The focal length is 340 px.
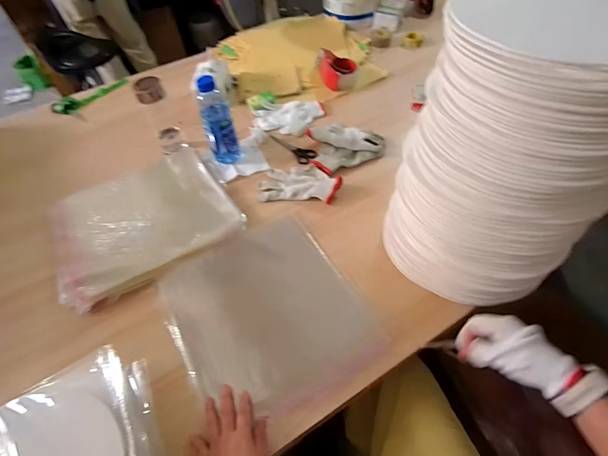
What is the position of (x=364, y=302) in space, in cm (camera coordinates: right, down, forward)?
(10.6, 13.1, 59.0)

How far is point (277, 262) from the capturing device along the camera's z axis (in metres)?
0.658

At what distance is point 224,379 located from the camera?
533 mm

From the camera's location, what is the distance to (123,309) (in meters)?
0.592

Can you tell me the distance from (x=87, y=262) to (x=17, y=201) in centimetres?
37.0

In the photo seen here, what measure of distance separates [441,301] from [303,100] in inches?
26.19

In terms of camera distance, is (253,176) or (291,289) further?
(253,176)

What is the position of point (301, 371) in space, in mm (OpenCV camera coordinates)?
(-5, 233, 545)

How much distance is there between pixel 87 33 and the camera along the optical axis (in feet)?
6.241

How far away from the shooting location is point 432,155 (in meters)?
0.446

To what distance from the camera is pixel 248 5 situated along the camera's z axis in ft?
4.179

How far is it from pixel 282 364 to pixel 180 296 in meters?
0.222

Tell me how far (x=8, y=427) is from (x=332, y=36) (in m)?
1.235

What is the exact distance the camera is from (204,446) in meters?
0.456

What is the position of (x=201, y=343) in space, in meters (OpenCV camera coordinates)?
(-0.172, 0.194, 0.563)

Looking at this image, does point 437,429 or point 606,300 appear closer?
point 437,429

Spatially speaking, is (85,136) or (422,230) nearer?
(422,230)

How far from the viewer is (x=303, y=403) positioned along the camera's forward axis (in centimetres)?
51.4

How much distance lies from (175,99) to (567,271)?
73.66 inches

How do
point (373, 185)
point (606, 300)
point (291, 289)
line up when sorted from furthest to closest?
point (606, 300)
point (373, 185)
point (291, 289)

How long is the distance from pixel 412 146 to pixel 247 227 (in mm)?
367

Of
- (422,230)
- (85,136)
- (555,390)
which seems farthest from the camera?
(85,136)

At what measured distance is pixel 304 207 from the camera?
2.371 feet
